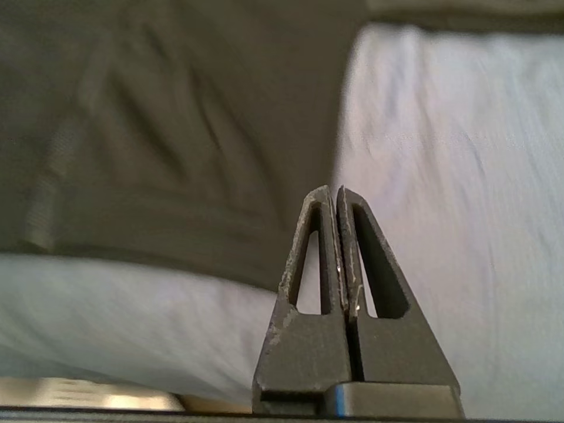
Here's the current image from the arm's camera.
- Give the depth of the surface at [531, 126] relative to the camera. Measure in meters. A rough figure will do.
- 0.35 meters
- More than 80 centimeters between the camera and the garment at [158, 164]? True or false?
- false
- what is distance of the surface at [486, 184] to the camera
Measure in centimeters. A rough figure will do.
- 32 centimeters
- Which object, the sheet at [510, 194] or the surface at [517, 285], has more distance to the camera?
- the sheet at [510, 194]
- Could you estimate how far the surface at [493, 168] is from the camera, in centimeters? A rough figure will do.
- 33 centimeters
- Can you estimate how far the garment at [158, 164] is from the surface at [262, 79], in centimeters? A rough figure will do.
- 14 centimeters
